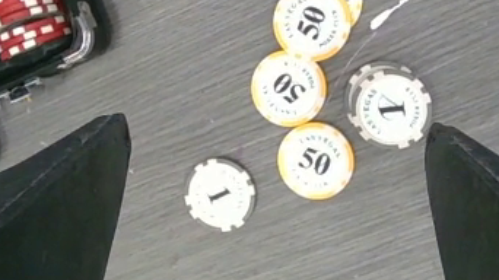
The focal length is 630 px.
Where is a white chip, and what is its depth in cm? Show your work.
Location: (219, 197)
Edge pixels: (190, 178), (251, 209)
Size in the image = √((251 − 190)² + (209 − 178)²) = 68 px
Actual size ≈ 3.7 cm
Depth = focal length × actual size ÷ size in the image = 630 × 3.7 ÷ 68 = 34.3 cm
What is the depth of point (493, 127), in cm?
30.8
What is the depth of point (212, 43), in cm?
34.0
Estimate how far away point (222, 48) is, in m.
0.34
